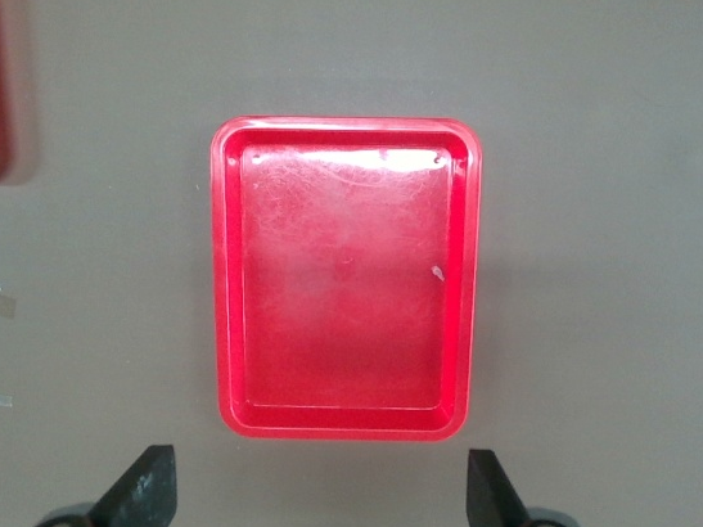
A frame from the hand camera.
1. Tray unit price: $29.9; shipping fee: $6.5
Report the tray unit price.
The tray unit price is $29.9.
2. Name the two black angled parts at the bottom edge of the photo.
Gripper fingers
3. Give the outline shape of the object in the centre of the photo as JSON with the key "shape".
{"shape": "rectangle with rounded corners"}
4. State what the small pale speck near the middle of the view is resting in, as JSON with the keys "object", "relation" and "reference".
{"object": "small pale speck", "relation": "in", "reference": "red tray"}
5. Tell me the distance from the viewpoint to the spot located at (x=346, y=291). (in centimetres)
53.3 centimetres.
